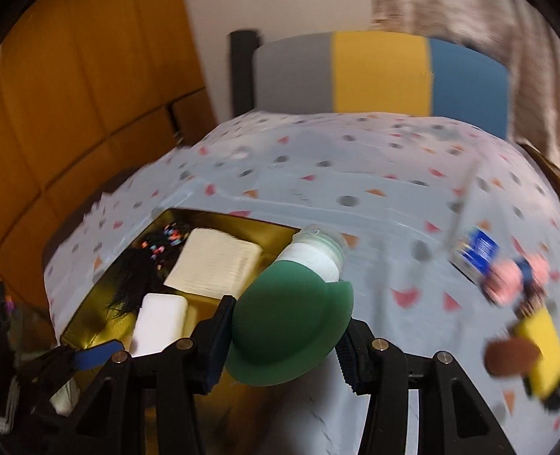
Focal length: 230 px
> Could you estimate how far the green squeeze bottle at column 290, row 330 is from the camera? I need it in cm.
8.4 centimeters
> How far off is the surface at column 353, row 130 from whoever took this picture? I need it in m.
0.577 meters
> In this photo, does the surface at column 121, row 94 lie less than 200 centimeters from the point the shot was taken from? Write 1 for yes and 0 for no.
1
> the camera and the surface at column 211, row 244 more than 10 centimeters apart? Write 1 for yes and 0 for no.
1
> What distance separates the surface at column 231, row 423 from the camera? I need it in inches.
5.6 inches
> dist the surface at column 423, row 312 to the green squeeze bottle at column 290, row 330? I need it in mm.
194 millimeters
